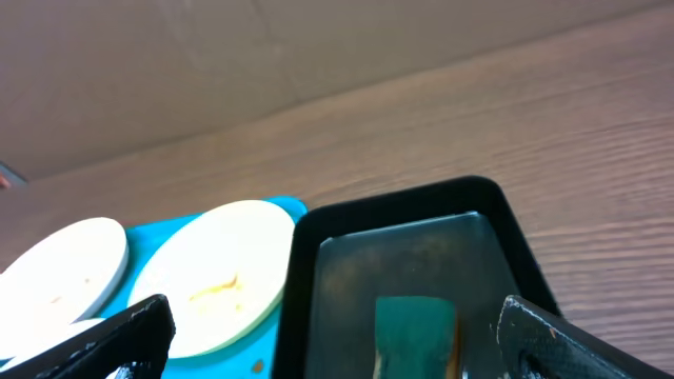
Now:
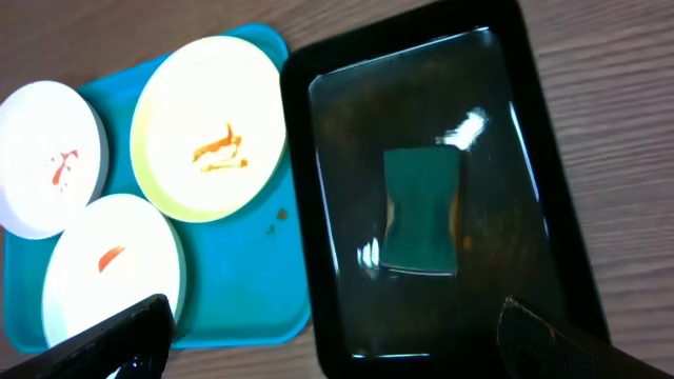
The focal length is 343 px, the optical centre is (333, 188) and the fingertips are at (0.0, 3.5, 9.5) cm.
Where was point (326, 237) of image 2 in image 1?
out of view
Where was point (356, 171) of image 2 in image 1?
[348, 326]
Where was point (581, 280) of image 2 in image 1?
out of view
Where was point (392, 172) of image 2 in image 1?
[382, 318]
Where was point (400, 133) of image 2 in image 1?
[398, 292]
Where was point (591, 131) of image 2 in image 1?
[597, 308]
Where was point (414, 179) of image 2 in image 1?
[403, 326]
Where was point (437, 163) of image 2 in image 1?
[429, 312]
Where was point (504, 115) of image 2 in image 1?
[502, 284]
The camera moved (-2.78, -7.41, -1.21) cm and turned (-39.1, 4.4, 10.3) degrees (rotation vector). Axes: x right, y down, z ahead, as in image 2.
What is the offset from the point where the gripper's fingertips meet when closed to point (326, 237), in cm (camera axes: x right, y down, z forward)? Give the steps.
Match in image 1: out of view, so can't triangulate
Depth by eye ≈ 29.8 cm
Right of the camera = (x − centre x) × depth / focal length = (326 − 333) × 29.8 / 343 = -0.6 cm
Down from the camera = (y − centre y) × depth / focal length = (237 − 188) × 29.8 / 343 = 4.3 cm
Offset = (right, down, depth) − fingertips = (-0.6, 4.3, 29.8) − (0.0, 3.5, 9.5) = (-0.6, 0.8, 20.3) cm
Between the fingers? no
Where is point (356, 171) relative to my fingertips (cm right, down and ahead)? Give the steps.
Match in image 1: (348, 326)
Lens distortion: small
Without the rotation = (348, 326) rotated by (39.1, -4.4, -10.3) degrees = (323, 81)
Disparity in y = 81 − 171 = -90 px
Pixels from centre = 81 − 188 = -107 px
Depth = (focal length × move down − pixels from centre × move ahead) / disparity = (343 × (-7.41) − (-107) × (-1.21)) / (-90) = (-2541.63 − 129.47) / (-90) = -2671.1 / (-90) = 29.7 cm
Right of the camera = (x − centre x) × depth / focal length = (356 − 333) × 29.7 / 343 = 2.0 cm
Down from the camera = (y − centre y) × depth / focal length = (171 − 188) × 29.7 / 343 = -1.5 cm
Offset = (right, down, depth) − fingertips = (2.0, -1.5, 29.7) − (0.0, 3.5, 9.5) = (2.0, -5.0, 20.2) cm
Between the fingers? no
